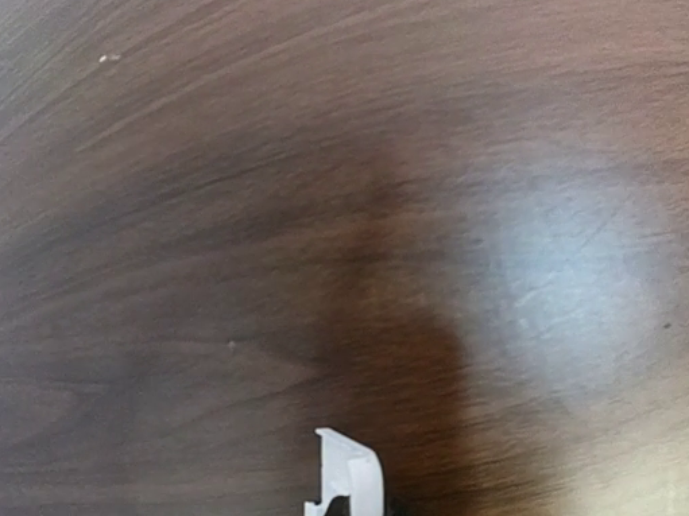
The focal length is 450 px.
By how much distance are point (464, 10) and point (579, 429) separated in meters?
0.122

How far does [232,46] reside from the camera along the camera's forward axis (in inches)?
5.70

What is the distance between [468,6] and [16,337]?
212mm

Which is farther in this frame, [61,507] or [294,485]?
[61,507]

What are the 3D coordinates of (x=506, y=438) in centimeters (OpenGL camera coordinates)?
(3.9, -4.4, -9.9)

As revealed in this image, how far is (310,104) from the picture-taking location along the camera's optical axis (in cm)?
13.0

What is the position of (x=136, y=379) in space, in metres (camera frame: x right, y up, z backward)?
(-0.068, -0.039, -0.134)

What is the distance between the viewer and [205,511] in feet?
0.392

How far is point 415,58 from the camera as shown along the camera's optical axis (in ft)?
0.404

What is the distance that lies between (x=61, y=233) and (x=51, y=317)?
3.3 centimetres

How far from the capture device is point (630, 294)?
0.096 metres

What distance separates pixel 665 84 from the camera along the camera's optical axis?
100 mm

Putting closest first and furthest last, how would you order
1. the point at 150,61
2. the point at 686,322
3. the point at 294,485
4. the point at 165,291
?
the point at 686,322 < the point at 294,485 < the point at 165,291 < the point at 150,61

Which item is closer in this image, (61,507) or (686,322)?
(686,322)

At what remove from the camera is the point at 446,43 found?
0.397 feet

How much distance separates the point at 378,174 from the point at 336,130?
0.063 feet

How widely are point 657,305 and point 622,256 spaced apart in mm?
15

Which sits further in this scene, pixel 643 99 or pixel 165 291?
pixel 165 291

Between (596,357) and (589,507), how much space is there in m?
0.039

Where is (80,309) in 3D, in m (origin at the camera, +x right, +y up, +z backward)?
(-0.097, -0.018, -0.147)

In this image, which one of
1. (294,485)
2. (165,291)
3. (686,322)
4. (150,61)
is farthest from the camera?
(150,61)

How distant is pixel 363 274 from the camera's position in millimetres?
117

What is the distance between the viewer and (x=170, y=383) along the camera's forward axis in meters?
0.129
